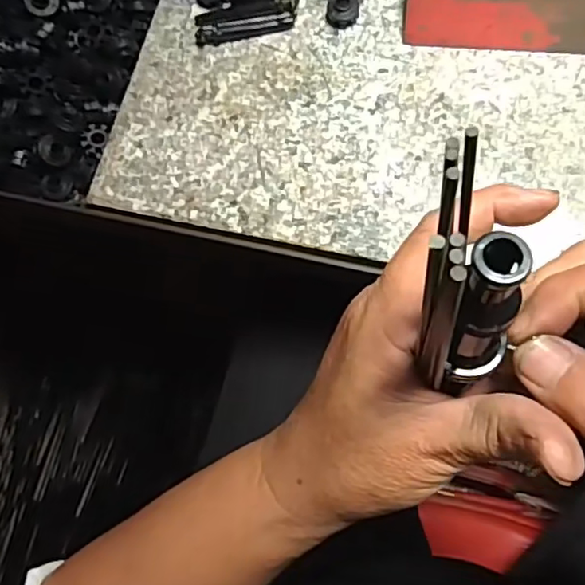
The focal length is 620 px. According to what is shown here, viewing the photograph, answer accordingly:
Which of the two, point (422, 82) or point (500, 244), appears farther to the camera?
point (422, 82)

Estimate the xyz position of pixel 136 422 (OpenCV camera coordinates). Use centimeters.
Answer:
(-27.3, 22.7, 113.5)

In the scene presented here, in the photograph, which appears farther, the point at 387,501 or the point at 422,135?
the point at 422,135

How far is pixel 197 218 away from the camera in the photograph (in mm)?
338

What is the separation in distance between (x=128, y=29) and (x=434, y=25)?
0.181 metres

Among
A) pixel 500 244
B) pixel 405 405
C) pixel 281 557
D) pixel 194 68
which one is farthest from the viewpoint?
pixel 194 68

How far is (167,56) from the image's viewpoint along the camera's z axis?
368 millimetres

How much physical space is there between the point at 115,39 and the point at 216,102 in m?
0.070

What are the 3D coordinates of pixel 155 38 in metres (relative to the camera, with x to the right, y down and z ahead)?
(-0.083, -0.154, 0.373)

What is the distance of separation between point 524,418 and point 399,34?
25.8 centimetres

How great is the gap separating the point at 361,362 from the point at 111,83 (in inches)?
9.93

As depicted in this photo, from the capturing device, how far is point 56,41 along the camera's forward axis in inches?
14.44

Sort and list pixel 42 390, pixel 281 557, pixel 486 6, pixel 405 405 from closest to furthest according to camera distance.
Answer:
1. pixel 405 405
2. pixel 281 557
3. pixel 486 6
4. pixel 42 390

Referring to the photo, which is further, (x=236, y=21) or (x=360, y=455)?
(x=236, y=21)

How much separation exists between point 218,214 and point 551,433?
21.9 cm

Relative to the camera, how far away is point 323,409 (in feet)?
0.694

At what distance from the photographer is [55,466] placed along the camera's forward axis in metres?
1.147

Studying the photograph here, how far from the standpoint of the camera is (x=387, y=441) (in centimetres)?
20.2

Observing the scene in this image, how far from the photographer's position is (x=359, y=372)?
0.663 feet

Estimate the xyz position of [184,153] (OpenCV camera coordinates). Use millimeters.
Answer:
(-60, -79, 349)

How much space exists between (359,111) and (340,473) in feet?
0.688

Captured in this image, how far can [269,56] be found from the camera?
0.358 meters

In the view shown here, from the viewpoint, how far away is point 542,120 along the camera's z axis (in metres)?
0.325
